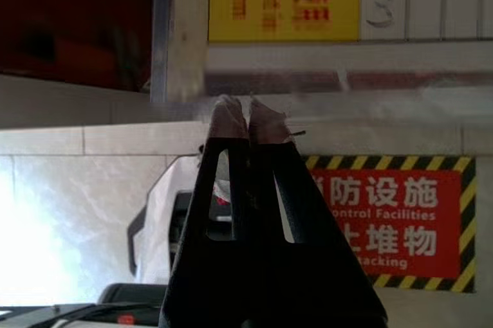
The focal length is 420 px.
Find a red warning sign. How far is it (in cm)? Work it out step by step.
Pixel: (395, 225)
Edge pixels: (390, 155), (390, 287)
Apparent size = 287 − 155 = 132 px
Real size ≈ 39.4 cm
Depth = focal length × real size / apparent size = 420 × 39.4 / 132 = 125.4 cm
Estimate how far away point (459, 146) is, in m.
1.125
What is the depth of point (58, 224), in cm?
155.1
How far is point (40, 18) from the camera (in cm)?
20.2
